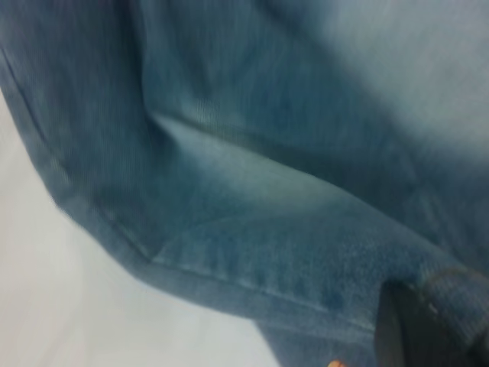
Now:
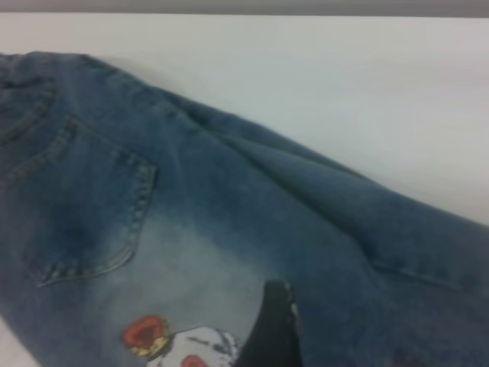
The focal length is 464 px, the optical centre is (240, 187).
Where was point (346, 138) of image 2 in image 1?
out of view
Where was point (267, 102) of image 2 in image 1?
out of view
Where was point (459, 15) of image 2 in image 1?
out of view
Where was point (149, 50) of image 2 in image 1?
out of view
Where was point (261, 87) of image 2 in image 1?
out of view
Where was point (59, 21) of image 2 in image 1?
out of view
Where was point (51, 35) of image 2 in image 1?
out of view
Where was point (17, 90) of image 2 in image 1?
out of view
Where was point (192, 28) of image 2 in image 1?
out of view
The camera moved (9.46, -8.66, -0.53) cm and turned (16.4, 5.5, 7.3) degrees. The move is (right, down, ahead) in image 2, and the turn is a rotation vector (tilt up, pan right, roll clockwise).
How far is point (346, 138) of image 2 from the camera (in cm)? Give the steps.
Match in image 1: out of view, so can't triangulate
Estimated depth ~ 31.2 cm
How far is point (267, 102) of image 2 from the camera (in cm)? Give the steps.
Match in image 1: out of view, so can't triangulate
Estimated depth ~ 35.4 cm
